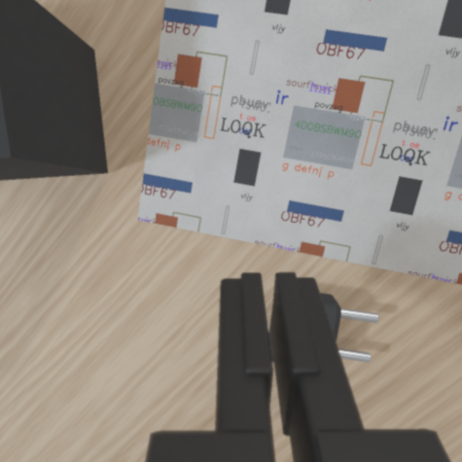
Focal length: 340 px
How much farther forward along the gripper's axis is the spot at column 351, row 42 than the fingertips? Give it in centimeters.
Approximately 9.3 centimeters.
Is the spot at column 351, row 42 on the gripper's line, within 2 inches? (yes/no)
No
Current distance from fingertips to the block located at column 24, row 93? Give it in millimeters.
Around 104 millimeters to the block located at column 24, row 93.
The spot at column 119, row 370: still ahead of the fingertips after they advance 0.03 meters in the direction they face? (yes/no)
Yes
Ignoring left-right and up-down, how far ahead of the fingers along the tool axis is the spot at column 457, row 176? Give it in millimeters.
Still 64 millimeters.
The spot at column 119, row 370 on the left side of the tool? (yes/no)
Yes
